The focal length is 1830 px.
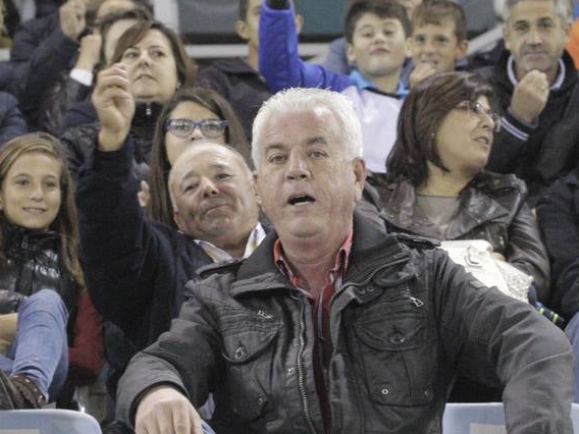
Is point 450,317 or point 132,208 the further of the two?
point 132,208

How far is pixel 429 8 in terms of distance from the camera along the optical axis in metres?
6.00

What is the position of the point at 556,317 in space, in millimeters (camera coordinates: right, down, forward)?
(617, 232, 4259)

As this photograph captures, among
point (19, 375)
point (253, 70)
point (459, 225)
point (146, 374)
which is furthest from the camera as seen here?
point (253, 70)

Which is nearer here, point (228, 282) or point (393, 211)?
point (228, 282)

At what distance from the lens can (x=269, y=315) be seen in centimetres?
325

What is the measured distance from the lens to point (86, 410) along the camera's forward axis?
4635 mm

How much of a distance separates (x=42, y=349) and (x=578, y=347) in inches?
49.3

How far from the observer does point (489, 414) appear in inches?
152

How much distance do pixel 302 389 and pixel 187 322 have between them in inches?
9.6

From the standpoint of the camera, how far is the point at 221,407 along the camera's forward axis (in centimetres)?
327

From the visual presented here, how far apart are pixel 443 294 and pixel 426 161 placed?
151cm

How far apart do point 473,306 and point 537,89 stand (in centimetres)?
229

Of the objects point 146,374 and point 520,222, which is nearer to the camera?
point 146,374

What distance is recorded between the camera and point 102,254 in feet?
13.2

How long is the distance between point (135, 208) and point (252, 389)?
2.89ft

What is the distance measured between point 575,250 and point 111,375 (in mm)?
1303

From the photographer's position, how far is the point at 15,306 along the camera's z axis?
4358 millimetres

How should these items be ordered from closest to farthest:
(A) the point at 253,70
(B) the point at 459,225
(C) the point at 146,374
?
1. (C) the point at 146,374
2. (B) the point at 459,225
3. (A) the point at 253,70

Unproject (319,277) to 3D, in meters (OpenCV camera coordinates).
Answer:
(0.05, 0.11, 3.32)

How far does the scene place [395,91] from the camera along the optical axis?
573cm

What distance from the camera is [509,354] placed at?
120 inches

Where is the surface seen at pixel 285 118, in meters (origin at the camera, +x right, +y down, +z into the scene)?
(-0.01, -0.18, 3.34)
